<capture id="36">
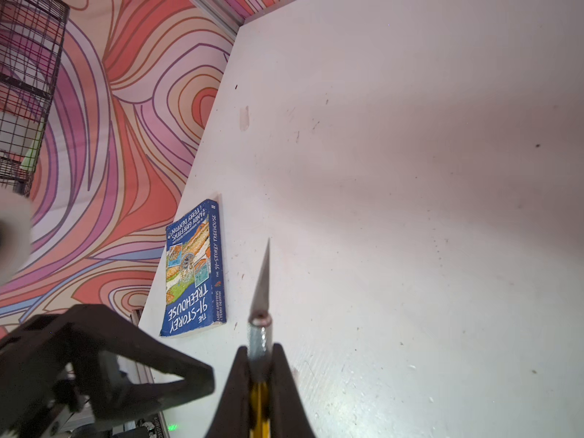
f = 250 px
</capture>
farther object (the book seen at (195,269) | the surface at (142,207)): the surface at (142,207)
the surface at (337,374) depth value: 24 cm
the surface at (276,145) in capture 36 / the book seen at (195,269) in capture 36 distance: 23 cm
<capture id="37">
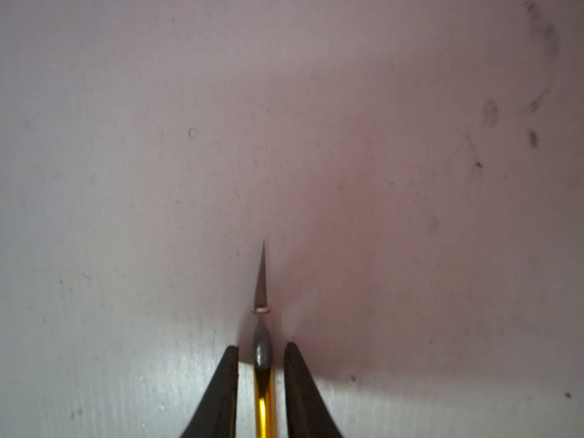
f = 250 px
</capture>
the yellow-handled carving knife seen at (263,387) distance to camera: 9 cm
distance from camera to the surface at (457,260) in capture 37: 9 cm
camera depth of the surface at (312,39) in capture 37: 9 cm
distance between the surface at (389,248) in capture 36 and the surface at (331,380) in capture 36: 13 cm
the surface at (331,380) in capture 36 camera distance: 24 cm
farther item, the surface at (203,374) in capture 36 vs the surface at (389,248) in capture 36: the surface at (389,248) in capture 36
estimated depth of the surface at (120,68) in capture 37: 9 cm
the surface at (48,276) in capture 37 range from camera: 10 cm
